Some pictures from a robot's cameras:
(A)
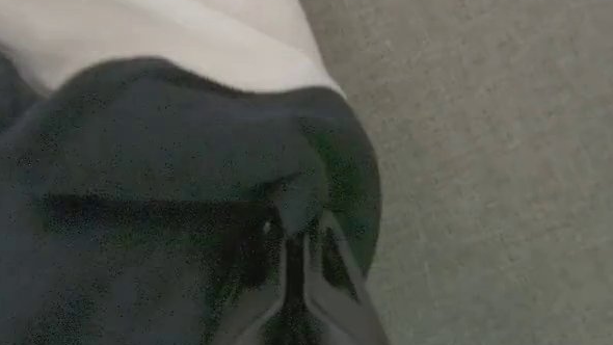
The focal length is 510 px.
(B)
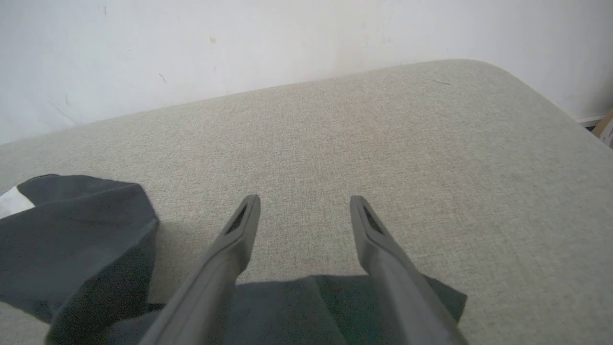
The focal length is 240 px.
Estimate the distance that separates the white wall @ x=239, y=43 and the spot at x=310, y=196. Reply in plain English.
The real-world distance between the white wall @ x=239, y=43 and the spot at x=310, y=196 is approximately 360 millimeters.
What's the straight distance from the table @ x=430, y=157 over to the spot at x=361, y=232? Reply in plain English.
The table @ x=430, y=157 and the spot at x=361, y=232 are 153 millimeters apart.
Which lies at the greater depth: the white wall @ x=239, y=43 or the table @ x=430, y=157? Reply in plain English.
Out of the white wall @ x=239, y=43 and the table @ x=430, y=157, the one further from the camera is the white wall.
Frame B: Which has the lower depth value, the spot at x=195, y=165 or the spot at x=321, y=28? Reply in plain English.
Between the spot at x=195, y=165 and the spot at x=321, y=28, the one more in the foreground is the spot at x=195, y=165.
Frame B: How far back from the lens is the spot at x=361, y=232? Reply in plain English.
Measured from the camera, the spot at x=361, y=232 is 88 millimeters away.
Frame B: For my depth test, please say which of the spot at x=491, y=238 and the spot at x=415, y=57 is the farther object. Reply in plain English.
Ranking the spot at x=491, y=238 and the spot at x=415, y=57 by depth, the farther comes out as the spot at x=415, y=57.
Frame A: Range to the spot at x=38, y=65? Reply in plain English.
Judging by eye, the spot at x=38, y=65 is 151 millimeters from the camera.
